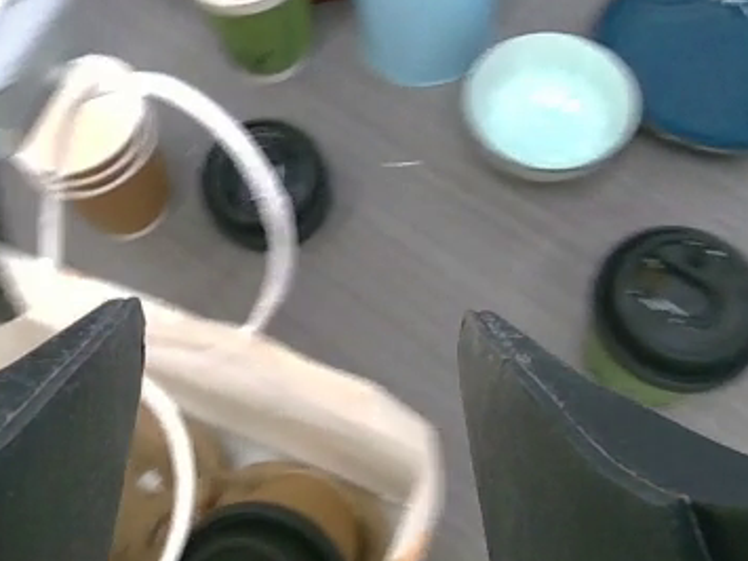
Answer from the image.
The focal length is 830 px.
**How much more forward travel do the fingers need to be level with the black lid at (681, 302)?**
Approximately 15.5 centimeters.

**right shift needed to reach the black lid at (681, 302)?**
yes

